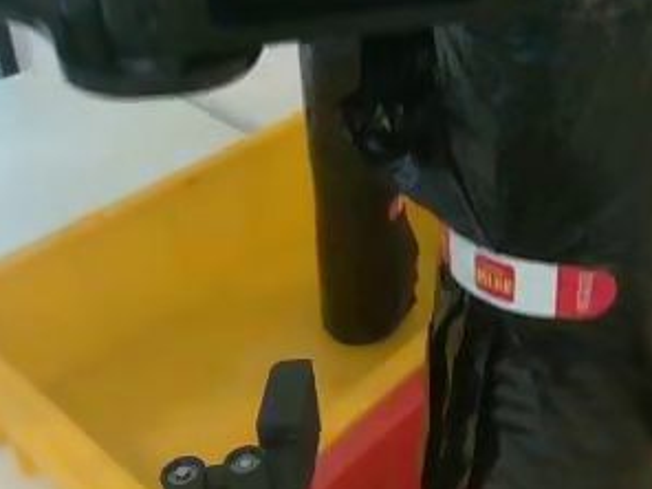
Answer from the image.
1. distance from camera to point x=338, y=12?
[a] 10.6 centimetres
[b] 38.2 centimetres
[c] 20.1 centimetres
a
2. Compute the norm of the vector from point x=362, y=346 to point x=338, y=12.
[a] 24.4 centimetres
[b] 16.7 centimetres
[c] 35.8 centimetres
c
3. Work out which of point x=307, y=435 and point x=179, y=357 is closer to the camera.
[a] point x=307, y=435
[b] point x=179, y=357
a
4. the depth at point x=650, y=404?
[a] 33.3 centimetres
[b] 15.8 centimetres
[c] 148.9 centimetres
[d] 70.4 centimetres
b
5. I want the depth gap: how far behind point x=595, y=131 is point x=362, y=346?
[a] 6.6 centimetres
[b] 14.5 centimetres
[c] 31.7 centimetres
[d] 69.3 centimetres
c
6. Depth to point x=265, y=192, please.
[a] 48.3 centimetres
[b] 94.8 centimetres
a
